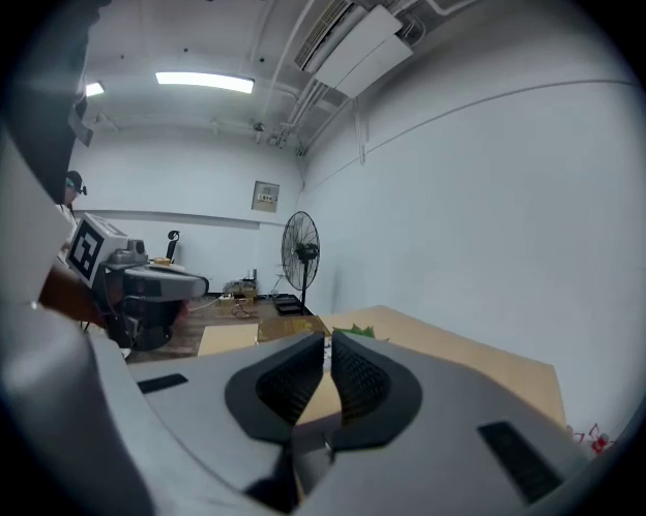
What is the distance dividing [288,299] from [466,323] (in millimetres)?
2594

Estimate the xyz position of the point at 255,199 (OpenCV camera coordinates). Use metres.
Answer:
(-1.150, -0.996, 2.449)

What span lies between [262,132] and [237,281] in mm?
2494

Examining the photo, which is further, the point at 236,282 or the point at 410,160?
the point at 236,282

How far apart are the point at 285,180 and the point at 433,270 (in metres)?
2.679

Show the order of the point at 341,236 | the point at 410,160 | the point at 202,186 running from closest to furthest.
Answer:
the point at 410,160 < the point at 341,236 < the point at 202,186

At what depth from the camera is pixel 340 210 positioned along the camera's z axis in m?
1.682

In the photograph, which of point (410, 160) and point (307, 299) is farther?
point (307, 299)

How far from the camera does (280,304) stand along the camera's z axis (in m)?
2.496

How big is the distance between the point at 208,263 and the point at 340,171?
7.991 ft

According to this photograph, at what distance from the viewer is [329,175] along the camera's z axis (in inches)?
75.14

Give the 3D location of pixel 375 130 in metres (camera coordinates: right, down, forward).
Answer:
(0.499, -1.227, 1.217)

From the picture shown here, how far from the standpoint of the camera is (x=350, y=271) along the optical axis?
1496 mm

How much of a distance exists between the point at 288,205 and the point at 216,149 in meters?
1.575

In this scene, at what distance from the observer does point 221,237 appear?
7.604 feet

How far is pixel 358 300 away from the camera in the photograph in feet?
4.500

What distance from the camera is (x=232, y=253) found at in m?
2.440

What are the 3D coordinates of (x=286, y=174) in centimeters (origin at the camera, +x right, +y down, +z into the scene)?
(-66.8, -151.4, 259.9)

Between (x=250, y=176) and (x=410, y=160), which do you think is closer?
(x=410, y=160)

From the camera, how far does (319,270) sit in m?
2.022

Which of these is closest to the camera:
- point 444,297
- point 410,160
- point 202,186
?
point 444,297

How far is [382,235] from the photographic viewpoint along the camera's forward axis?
117.2 cm

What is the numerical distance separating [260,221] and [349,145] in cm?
182.5
